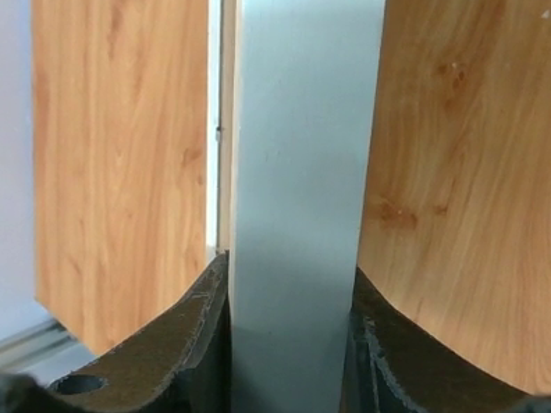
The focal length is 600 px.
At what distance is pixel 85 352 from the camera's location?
742mm

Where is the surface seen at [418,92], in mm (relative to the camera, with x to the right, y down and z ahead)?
(79, -63, 329)

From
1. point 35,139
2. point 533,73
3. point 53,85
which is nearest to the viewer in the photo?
point 533,73

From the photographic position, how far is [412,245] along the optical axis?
35.8 cm

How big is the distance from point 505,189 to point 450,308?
3.21 inches

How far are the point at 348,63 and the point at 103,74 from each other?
18.63 inches

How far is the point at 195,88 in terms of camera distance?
17.65 inches

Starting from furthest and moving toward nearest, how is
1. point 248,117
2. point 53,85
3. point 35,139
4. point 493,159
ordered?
point 35,139, point 53,85, point 493,159, point 248,117

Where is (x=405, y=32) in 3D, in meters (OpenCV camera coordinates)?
(0.071, -0.095, 0.324)

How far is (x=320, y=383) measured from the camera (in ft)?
0.35

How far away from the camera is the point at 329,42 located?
0.275ft

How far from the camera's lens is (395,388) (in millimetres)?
70

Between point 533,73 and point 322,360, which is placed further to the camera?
point 533,73

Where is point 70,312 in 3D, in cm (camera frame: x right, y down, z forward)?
(-23.0, 11.8, 68.0)

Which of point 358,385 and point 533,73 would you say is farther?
point 533,73

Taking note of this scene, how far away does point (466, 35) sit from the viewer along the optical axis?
0.30 metres

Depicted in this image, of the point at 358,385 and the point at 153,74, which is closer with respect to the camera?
the point at 358,385

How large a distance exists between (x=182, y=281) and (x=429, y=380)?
46.0 cm

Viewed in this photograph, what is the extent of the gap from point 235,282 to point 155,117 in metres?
0.41

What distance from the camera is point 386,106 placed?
345 millimetres

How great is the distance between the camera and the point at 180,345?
0.09m

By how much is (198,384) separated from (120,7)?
46.4 centimetres

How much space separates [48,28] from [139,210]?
0.19 metres
